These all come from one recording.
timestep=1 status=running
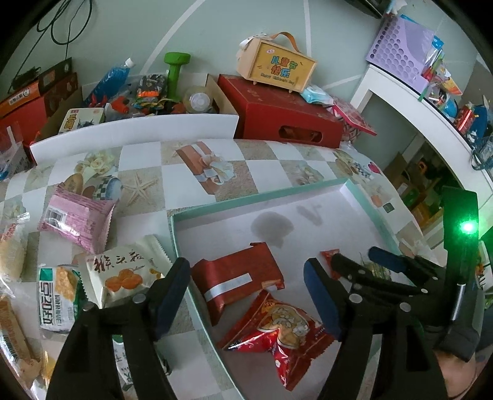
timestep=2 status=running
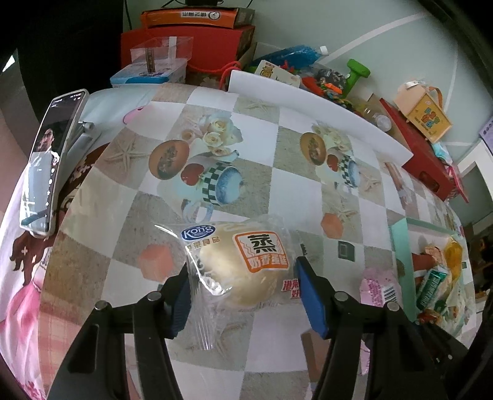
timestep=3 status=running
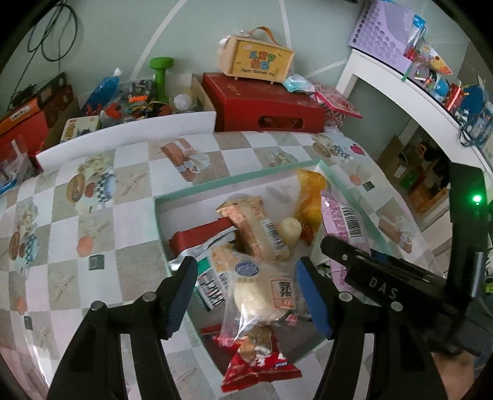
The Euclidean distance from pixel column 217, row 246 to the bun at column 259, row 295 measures 6 centimeters.
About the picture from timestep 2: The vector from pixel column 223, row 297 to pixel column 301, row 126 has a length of 23 centimeters.
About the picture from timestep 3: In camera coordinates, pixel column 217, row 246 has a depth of 16 centimeters.
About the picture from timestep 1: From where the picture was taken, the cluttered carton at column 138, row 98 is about 36 centimeters away.
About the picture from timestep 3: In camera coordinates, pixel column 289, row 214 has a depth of 27 centimeters.
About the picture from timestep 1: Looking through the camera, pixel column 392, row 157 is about 126 centimeters away.
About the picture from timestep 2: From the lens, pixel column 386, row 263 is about 18 centimeters away.
